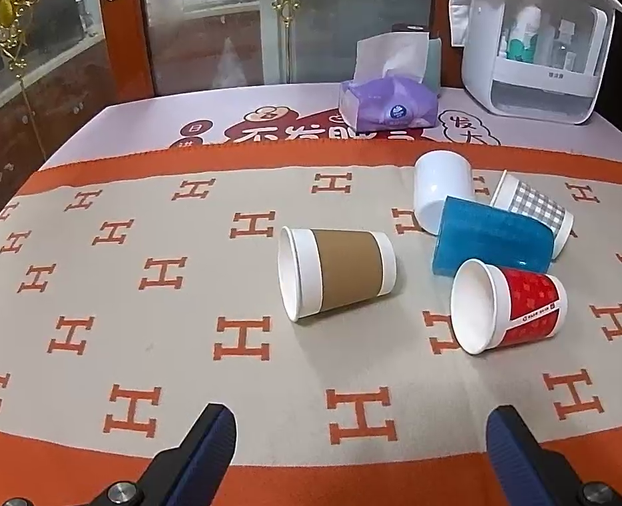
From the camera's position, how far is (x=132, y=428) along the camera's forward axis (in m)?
0.273

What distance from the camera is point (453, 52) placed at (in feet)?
2.523

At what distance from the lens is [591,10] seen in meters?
0.531

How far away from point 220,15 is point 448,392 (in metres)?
0.840

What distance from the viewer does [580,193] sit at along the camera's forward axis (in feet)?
1.602

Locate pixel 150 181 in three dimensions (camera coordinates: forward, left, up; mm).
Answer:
(541, 226, 103)

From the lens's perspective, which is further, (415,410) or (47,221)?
(47,221)

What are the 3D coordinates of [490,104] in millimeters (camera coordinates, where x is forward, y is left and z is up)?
(678, -324, 287)

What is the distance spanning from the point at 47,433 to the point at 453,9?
3.072 feet

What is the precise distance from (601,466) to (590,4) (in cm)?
76.4

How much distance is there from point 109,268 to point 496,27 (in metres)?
0.691

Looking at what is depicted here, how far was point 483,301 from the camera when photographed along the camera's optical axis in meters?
0.303

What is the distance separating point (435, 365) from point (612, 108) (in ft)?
11.149

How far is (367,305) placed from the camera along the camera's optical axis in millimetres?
354

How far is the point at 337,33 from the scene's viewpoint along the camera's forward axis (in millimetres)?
797

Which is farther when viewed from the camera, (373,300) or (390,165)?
(390,165)

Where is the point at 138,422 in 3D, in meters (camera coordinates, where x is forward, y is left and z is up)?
(0.277, 0.138, -0.125)

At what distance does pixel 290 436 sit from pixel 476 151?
0.496 meters

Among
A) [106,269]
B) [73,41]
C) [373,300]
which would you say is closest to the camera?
[373,300]

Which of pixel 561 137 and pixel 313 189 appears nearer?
pixel 313 189

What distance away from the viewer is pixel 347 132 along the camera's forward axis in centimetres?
62.0

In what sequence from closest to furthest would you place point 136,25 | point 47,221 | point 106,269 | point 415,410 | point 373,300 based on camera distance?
point 415,410 < point 373,300 < point 106,269 < point 47,221 < point 136,25

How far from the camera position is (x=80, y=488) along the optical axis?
23.4cm
